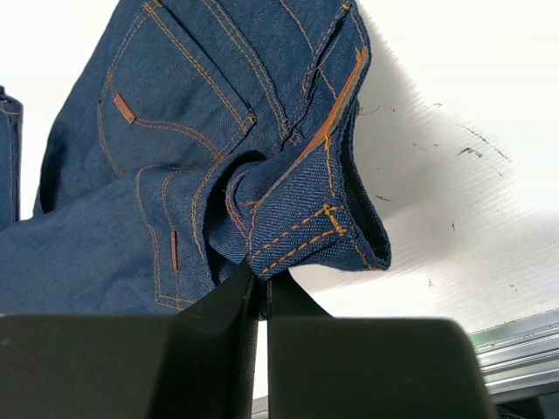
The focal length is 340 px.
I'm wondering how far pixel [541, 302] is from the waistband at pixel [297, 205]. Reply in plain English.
The straight-line distance between the waistband at pixel [297, 205] and pixel [541, 302] is 229 mm.
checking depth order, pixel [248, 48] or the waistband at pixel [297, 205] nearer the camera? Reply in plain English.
Of pixel [248, 48] and the waistband at pixel [297, 205], the one in front from the camera's view is the waistband at pixel [297, 205].
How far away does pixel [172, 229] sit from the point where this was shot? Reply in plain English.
From where the picture was taken, pixel [172, 229] is about 314 mm away.
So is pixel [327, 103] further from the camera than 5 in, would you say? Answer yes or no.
Yes
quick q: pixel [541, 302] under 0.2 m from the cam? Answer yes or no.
No
